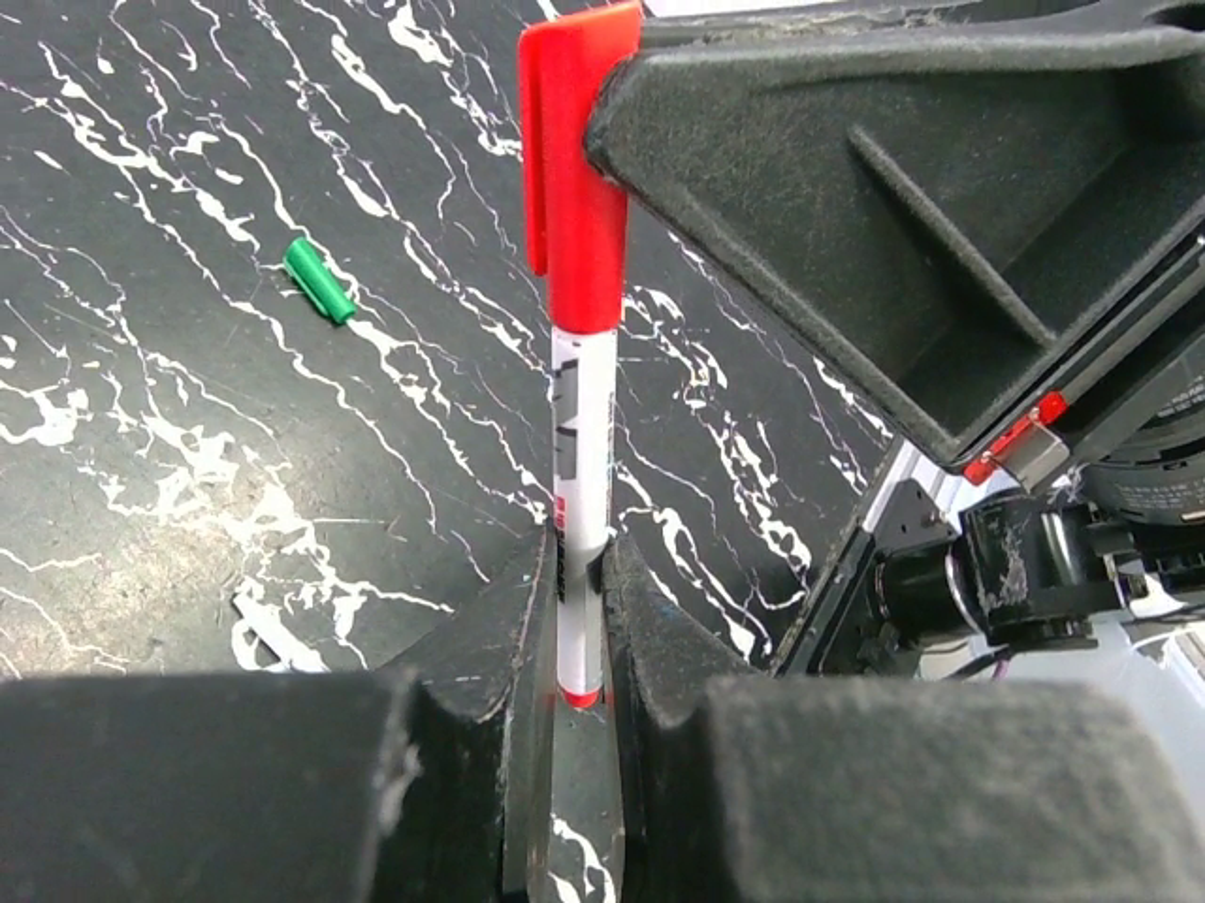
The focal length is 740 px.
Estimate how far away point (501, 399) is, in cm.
38.3
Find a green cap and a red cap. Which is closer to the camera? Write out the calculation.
Green cap: pixel (304, 262), depth ≈ 33.8 cm
Red cap: pixel (571, 55), depth ≈ 8.4 cm
Depths: 8.4 < 33.8
Closer: red cap
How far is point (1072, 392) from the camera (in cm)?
12.0
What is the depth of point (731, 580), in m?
0.427
